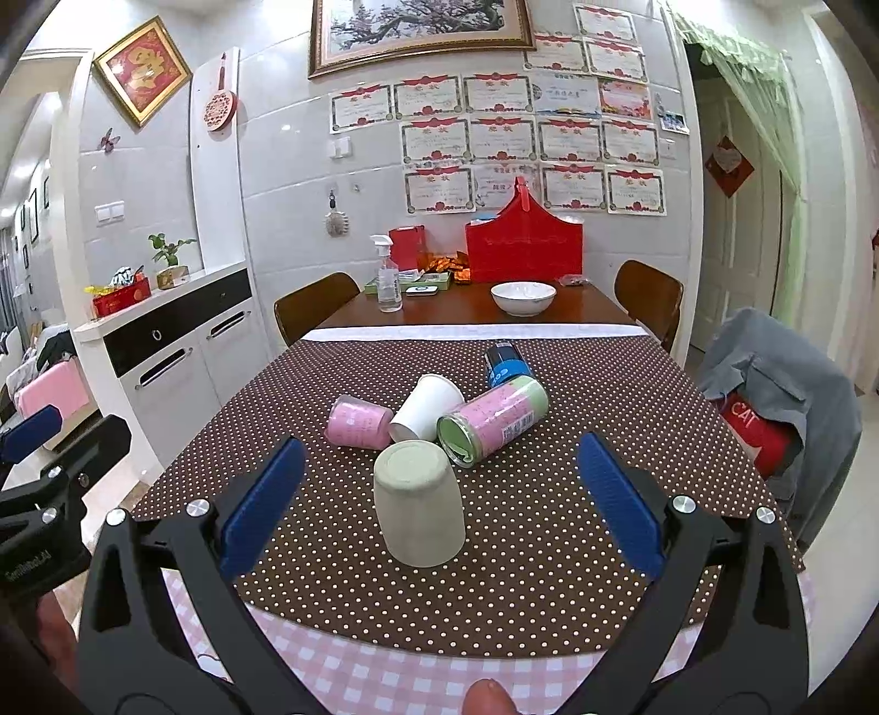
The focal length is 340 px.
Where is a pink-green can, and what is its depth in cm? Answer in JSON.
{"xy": [492, 421], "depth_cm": 36.8}
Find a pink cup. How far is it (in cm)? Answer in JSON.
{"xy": [359, 422], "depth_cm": 39.8}
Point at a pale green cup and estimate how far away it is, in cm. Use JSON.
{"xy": [419, 504], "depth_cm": 23.8}
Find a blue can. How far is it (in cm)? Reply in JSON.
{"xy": [506, 366], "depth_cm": 47.1}
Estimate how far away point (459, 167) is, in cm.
121.8
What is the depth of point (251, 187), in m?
1.339
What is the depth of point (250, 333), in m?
1.498
